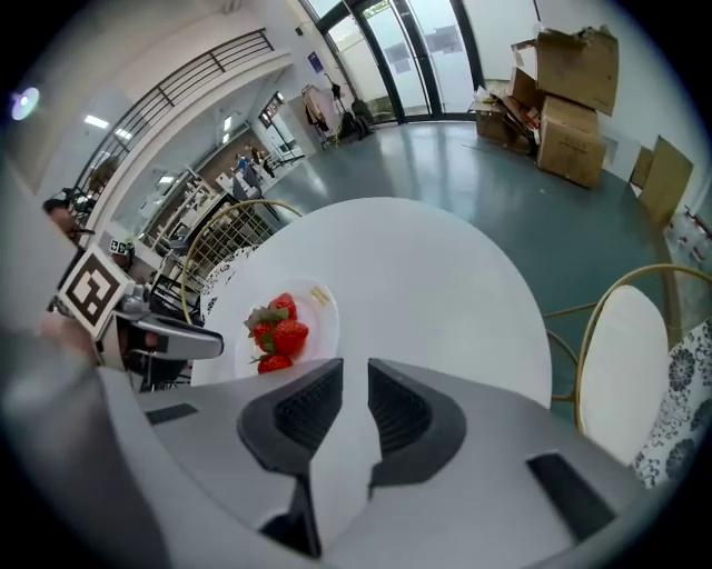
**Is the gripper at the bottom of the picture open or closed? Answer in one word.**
Open

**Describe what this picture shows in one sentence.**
A gripper is held over a round white table with red strawberries on it, in a large room with a shiny floor, glass doors and stacked cardboard boxes.

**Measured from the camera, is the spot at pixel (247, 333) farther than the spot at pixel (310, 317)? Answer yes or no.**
yes

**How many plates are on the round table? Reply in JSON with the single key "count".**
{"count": 1}

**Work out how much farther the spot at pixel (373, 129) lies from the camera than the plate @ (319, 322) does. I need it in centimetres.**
261.6 cm

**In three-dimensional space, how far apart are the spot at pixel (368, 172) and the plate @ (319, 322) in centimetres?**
230.2 cm

